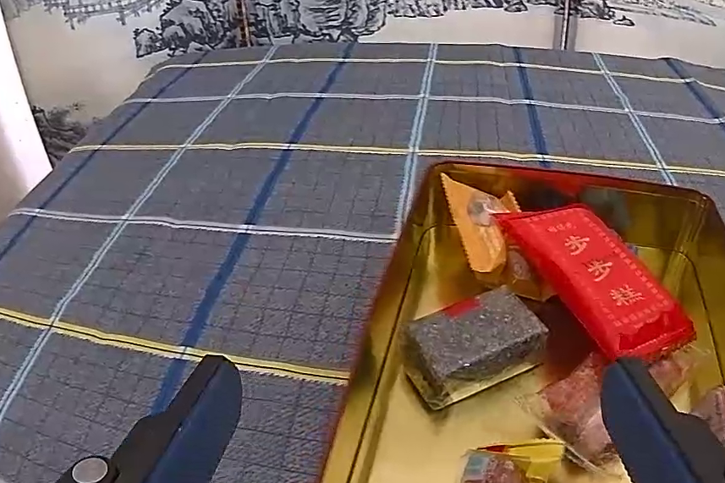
If a robot used the red packet located at (595,281)'s position as its estimate of where the orange packet located at (480,222) is, which way would that estimate be off in the image, right or left? Return JSON.
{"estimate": "right"}
Would sliding the red packet located at (595,281) rightward in the image start closing the horizontal gap to the grey block located at (477,344)? Return JSON.
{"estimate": "no"}
If you slide a card upward over the picture from the bottom, which of the grey block located at (477,344) or the orange packet located at (480,222) disappears sooner? Return JSON.
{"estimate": "the grey block"}
Turn this picture through a half turn: is the grey block located at (477,344) then on the right or left of it? Return JSON.
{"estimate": "left"}
Suppose you trimmed away the left half of the picture. Would most of the orange packet located at (480,222) remain? Return JSON.
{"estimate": "yes"}
